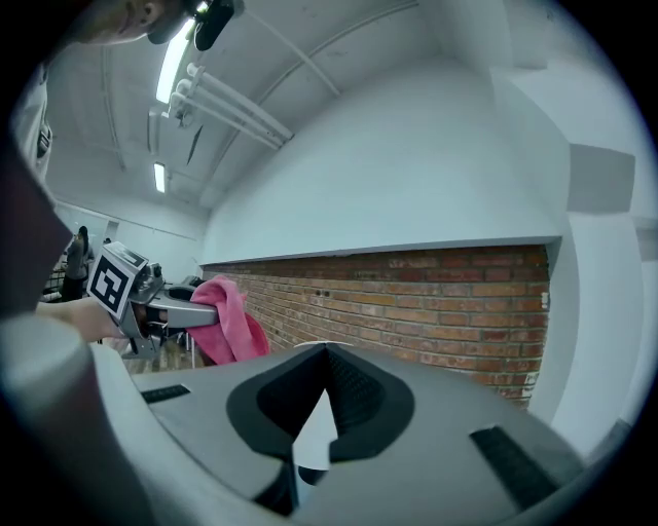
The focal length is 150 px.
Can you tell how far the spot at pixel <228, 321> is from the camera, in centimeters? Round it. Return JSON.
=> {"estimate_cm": 18}
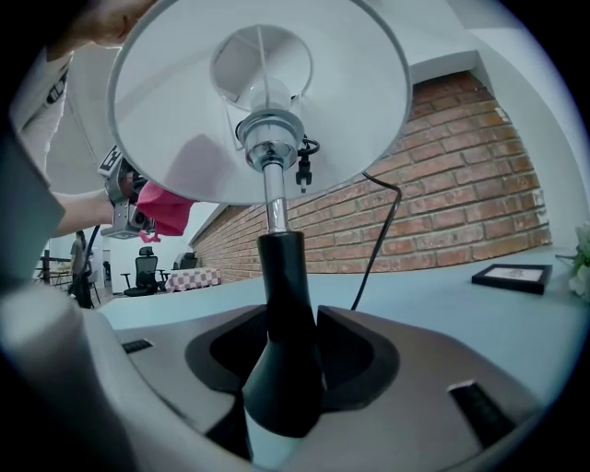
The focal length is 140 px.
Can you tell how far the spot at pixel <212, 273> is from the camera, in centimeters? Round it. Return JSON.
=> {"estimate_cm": 158}
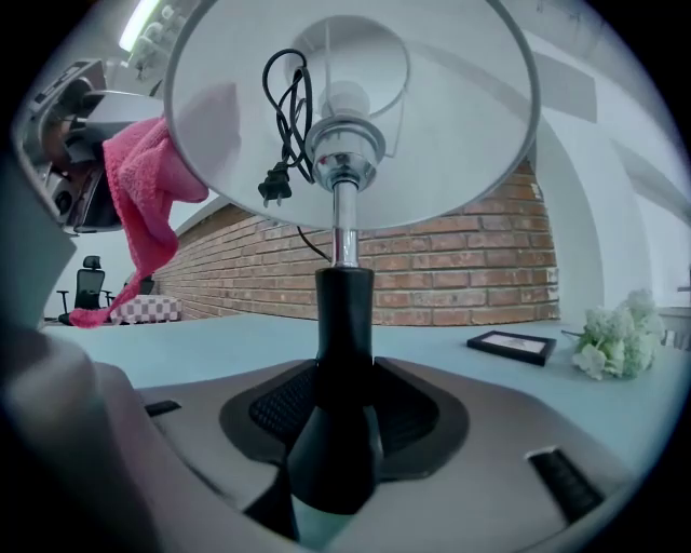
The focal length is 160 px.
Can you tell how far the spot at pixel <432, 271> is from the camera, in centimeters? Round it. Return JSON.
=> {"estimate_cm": 47}
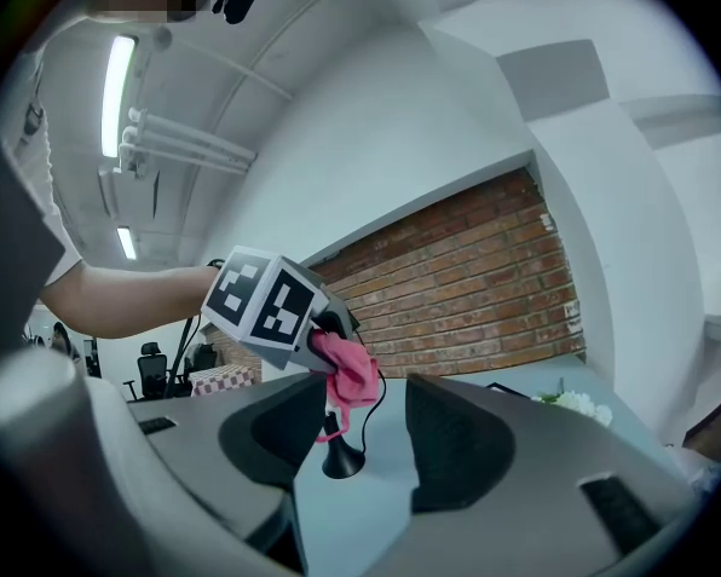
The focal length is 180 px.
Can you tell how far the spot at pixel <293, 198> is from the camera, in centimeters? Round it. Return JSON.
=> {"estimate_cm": 100}
